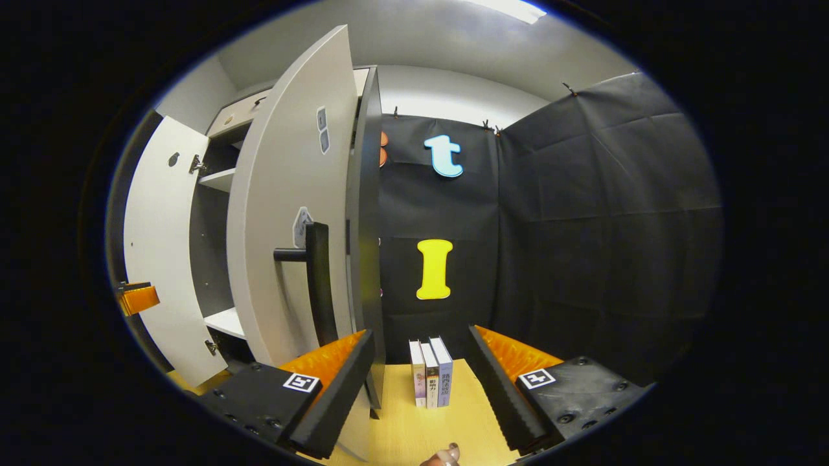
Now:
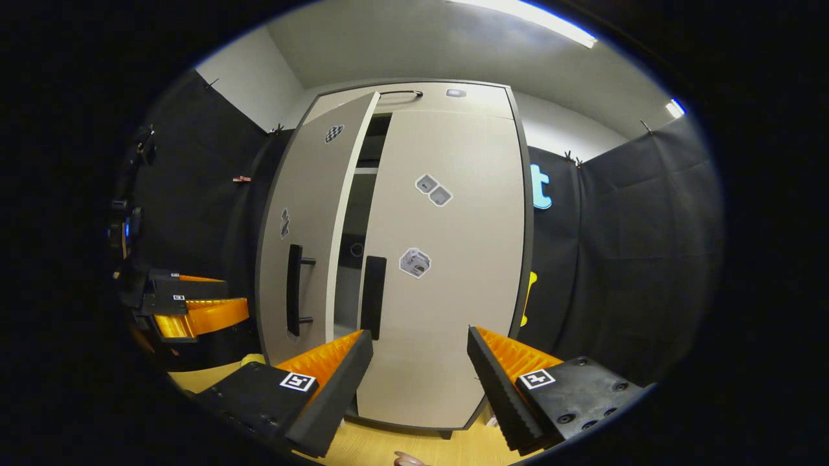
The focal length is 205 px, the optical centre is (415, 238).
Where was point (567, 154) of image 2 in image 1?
[485, 123]
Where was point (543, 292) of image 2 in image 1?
[461, 260]
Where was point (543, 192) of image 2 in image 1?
[452, 161]
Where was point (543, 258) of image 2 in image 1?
[457, 226]
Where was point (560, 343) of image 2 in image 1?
[496, 316]
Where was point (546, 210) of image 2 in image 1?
[456, 178]
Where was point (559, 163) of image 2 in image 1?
[474, 132]
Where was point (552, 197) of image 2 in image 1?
[463, 164]
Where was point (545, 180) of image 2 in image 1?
[456, 149]
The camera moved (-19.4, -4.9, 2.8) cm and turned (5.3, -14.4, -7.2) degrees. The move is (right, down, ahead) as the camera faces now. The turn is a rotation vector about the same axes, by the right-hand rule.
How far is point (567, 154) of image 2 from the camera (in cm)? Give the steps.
Same point in image 1: (485, 123)
Lens distortion: too large to triangulate
Estimated depth: about 100.6 cm
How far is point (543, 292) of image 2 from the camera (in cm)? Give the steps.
Same point in image 1: (461, 260)
Lens distortion: too large to triangulate
Estimated depth: about 87.4 cm
